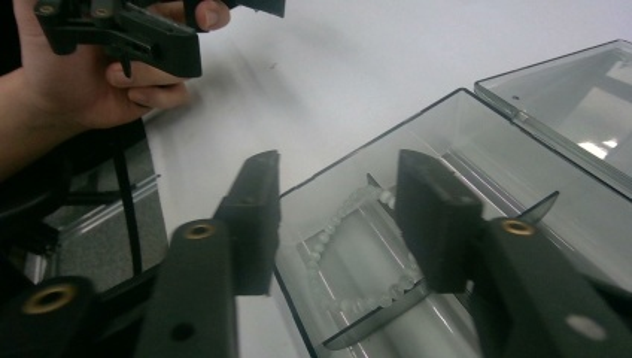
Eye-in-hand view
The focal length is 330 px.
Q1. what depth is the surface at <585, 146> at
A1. 17.2 cm

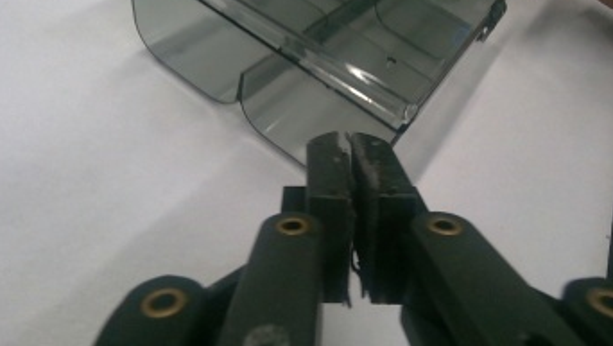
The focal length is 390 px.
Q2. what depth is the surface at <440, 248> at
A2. 6.6 cm

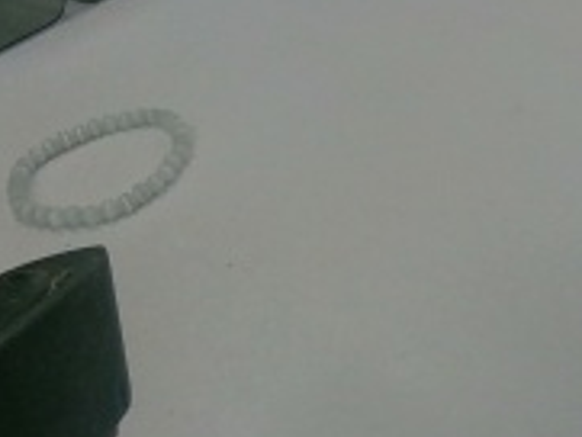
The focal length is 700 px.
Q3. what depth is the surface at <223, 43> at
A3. 32.5 cm

